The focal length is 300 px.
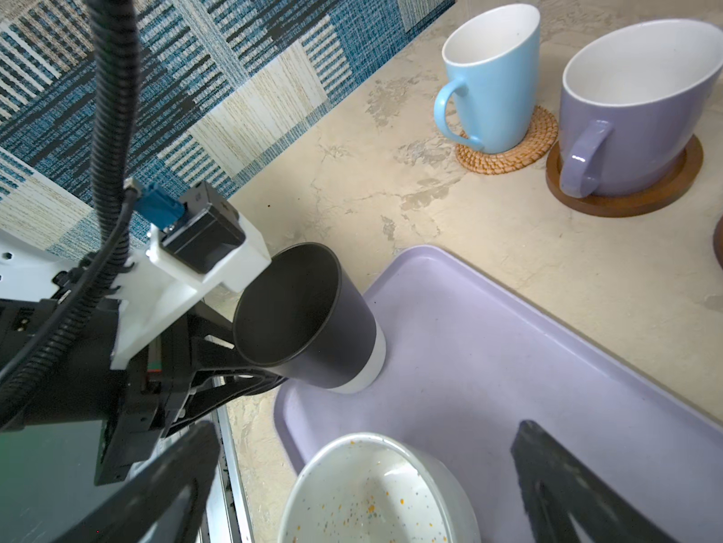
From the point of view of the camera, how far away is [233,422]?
1.048 feet

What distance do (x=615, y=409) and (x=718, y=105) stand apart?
278 millimetres

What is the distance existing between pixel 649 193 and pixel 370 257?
250mm

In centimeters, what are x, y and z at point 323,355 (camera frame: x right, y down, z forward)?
(-2.4, 5.0, 19.6)

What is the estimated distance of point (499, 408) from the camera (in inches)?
8.71

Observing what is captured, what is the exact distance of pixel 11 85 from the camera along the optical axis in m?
0.424

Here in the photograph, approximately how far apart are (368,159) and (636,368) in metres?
0.369

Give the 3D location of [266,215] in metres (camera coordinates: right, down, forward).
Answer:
(-0.150, -0.083, 0.486)

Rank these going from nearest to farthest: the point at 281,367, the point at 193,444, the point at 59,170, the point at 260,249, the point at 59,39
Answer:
the point at 193,444, the point at 260,249, the point at 281,367, the point at 59,39, the point at 59,170

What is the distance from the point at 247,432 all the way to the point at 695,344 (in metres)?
0.362

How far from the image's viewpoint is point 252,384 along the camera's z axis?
0.757ft

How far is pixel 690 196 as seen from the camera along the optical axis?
23.8 centimetres

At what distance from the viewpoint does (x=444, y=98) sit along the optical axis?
0.272 metres

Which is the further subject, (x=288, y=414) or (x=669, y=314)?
(x=288, y=414)

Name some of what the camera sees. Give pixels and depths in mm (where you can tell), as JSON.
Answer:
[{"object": "tray", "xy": [500, 352], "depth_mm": 239}, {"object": "black cup", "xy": [312, 324]}]

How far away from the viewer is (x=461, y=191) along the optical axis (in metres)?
0.341

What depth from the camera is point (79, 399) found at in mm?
153
